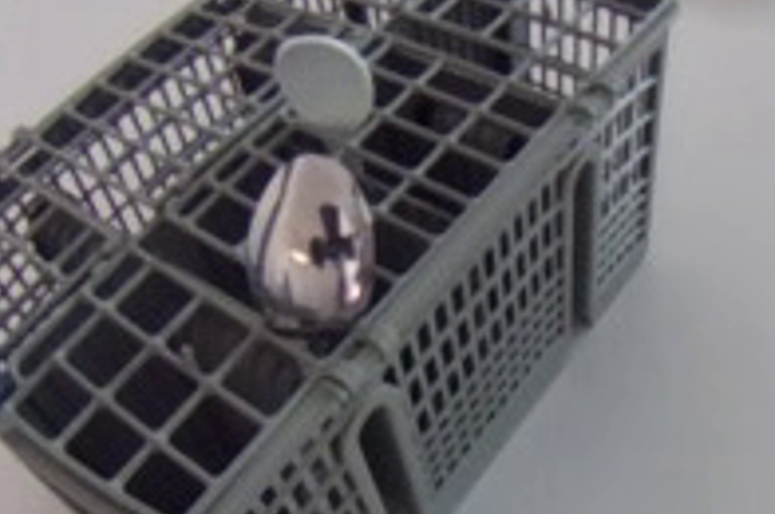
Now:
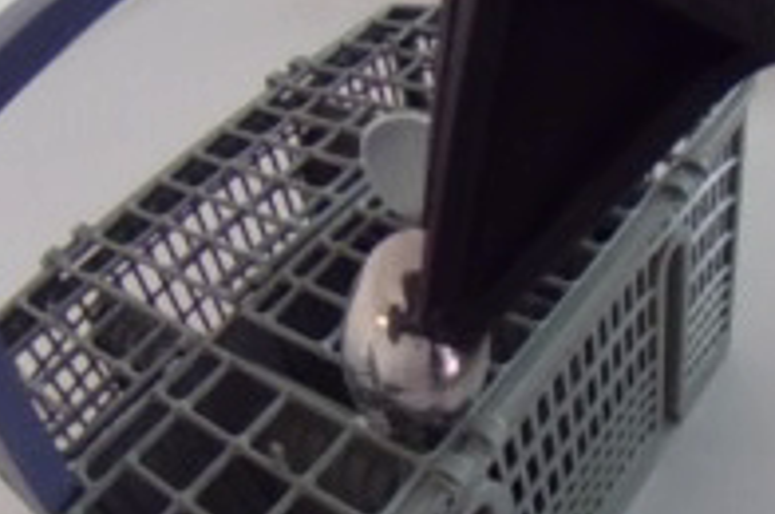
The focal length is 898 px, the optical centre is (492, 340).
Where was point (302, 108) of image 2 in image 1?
[236, 13]
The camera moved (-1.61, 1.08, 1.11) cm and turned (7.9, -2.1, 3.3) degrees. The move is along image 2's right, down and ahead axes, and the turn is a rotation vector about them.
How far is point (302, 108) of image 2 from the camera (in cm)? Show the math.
Match in image 1: (236, 13)
Lens distortion: too large to triangulate
Depth by eye: about 27.9 cm
